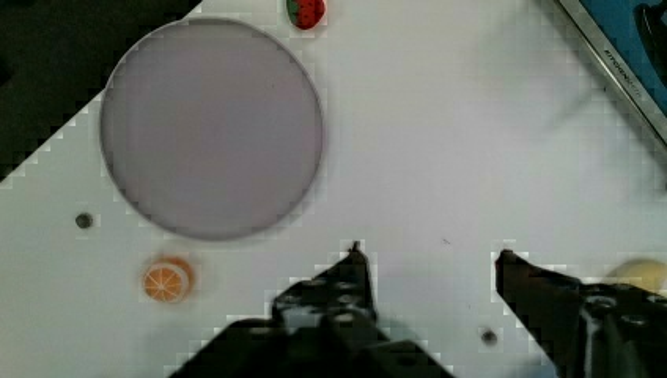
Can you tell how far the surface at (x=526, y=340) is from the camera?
538 mm

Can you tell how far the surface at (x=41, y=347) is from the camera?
551 mm

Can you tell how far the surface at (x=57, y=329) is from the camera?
551 mm

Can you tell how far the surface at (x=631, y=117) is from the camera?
542 mm

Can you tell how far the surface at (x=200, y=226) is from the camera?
529 mm

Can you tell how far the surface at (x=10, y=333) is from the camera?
550 mm

